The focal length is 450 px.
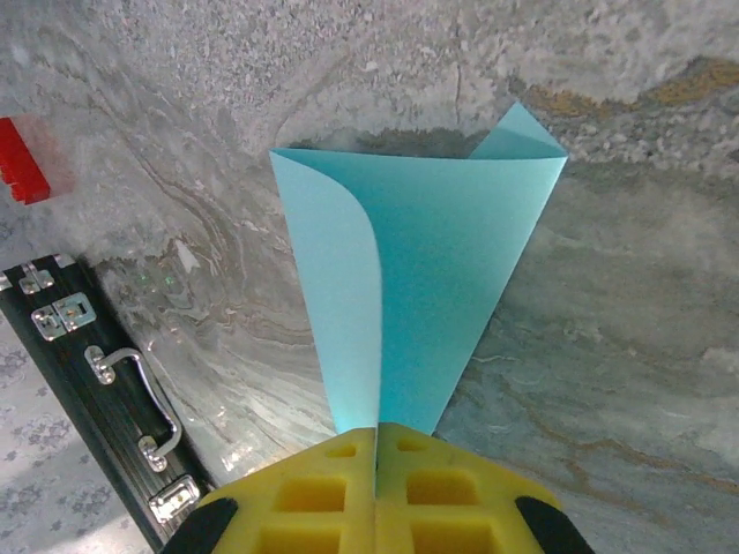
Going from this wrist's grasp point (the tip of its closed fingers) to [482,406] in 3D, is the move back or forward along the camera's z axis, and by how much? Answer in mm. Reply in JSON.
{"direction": "forward", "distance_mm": 27}

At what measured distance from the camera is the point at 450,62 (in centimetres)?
8.4

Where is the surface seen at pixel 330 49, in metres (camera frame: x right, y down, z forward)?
(-0.009, -0.052, 0.103)

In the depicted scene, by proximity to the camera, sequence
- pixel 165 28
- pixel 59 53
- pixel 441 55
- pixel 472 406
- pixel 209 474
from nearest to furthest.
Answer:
pixel 441 55
pixel 472 406
pixel 165 28
pixel 59 53
pixel 209 474

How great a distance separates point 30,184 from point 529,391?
1.398 feet

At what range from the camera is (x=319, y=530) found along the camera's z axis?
58 mm

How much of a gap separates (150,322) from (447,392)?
0.924 feet

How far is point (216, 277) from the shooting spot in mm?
209

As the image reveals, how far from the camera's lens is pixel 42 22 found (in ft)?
0.725

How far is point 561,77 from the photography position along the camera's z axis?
72 millimetres

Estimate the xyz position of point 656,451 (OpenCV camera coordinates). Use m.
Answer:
(0.058, 0.035, 0.090)

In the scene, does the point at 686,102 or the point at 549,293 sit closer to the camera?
the point at 686,102

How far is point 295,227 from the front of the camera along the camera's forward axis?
13.9 cm

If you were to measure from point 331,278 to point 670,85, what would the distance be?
94mm

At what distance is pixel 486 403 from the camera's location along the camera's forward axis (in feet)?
0.390

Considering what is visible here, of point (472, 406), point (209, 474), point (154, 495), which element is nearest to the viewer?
point (472, 406)

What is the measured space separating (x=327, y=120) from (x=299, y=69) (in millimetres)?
14

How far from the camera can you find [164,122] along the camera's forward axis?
0.177 meters

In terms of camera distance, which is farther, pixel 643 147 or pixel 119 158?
pixel 119 158

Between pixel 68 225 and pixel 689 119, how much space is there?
0.453m

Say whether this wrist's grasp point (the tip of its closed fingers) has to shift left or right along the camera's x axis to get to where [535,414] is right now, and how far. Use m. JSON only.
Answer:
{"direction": "right", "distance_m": 0.039}

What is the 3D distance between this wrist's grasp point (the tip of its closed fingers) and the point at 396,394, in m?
0.037

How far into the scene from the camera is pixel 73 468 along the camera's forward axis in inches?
25.17

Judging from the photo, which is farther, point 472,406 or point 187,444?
point 187,444

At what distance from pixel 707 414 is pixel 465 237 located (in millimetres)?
54

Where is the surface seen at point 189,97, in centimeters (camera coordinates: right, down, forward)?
(-6.3, -6.2, 15.5)

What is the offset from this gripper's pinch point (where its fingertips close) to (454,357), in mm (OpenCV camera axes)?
(20, -15, 21)
